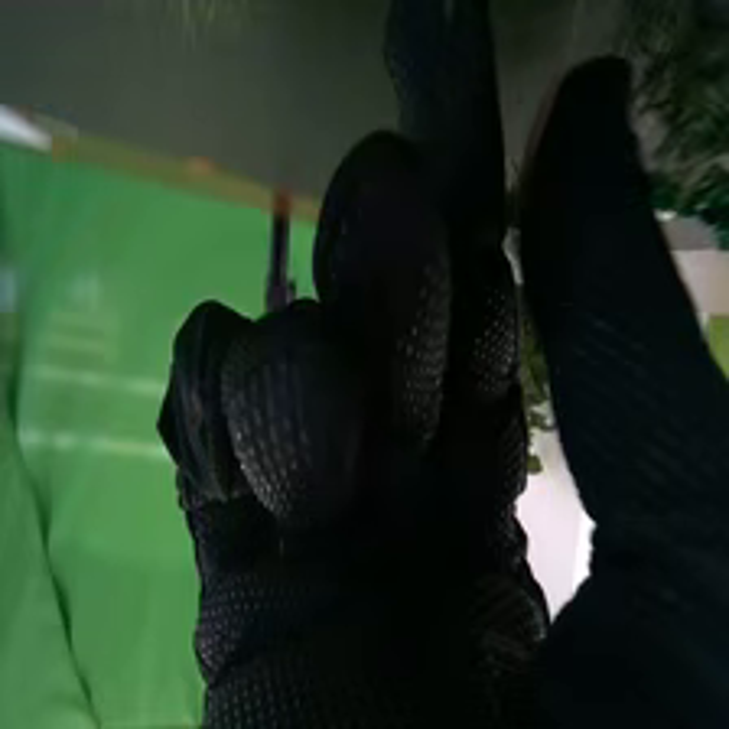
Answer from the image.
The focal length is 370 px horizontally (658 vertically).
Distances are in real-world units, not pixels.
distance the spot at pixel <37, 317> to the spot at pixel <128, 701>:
70.9 centimeters.
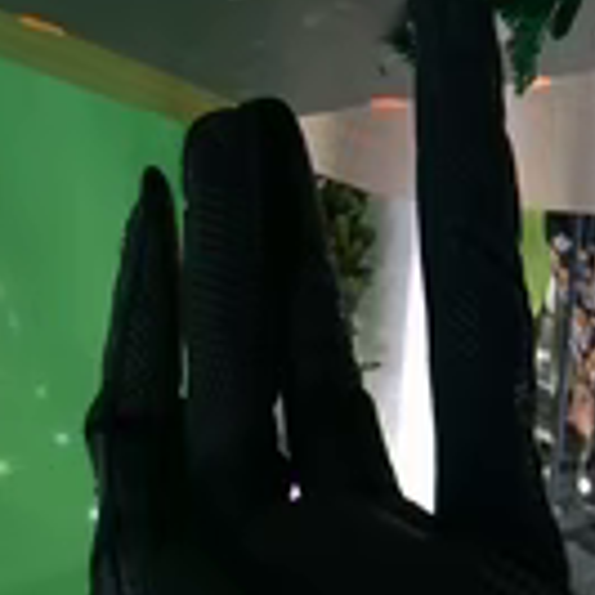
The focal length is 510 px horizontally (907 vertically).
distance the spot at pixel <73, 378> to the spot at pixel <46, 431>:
8.2 centimeters.
